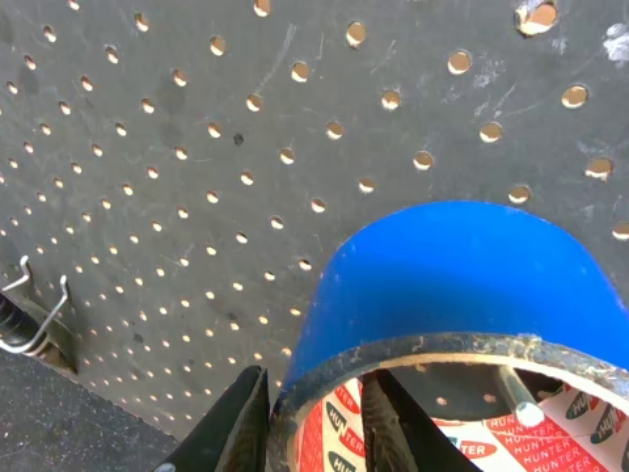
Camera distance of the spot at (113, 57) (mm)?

Around 141 millimeters.

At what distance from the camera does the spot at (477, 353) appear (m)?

The depth is 0.064 meters.

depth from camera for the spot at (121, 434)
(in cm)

28.5 centimeters from the camera.

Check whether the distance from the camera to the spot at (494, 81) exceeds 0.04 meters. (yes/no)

Yes

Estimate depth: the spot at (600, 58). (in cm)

Maybe 9.0 centimeters.

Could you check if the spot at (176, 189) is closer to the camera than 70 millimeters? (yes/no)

No

